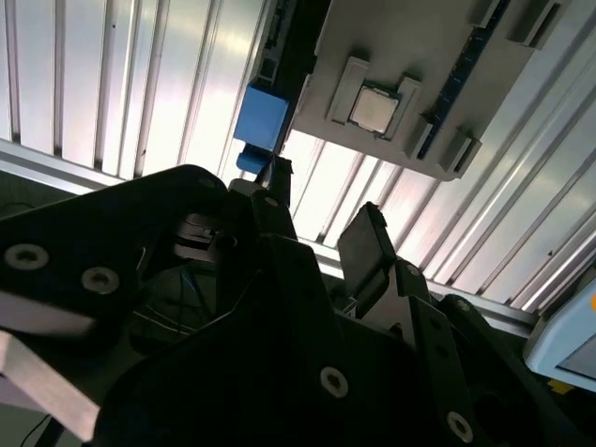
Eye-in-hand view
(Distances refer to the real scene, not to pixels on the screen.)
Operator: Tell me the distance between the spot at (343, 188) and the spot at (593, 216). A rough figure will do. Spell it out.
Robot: twenty-six centimetres
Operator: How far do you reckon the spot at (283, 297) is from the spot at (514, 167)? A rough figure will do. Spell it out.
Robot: thirty-five centimetres
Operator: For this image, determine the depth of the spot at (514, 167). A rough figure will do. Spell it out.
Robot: thirty-five centimetres
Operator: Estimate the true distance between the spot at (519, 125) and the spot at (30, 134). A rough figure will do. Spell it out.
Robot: forty-six centimetres
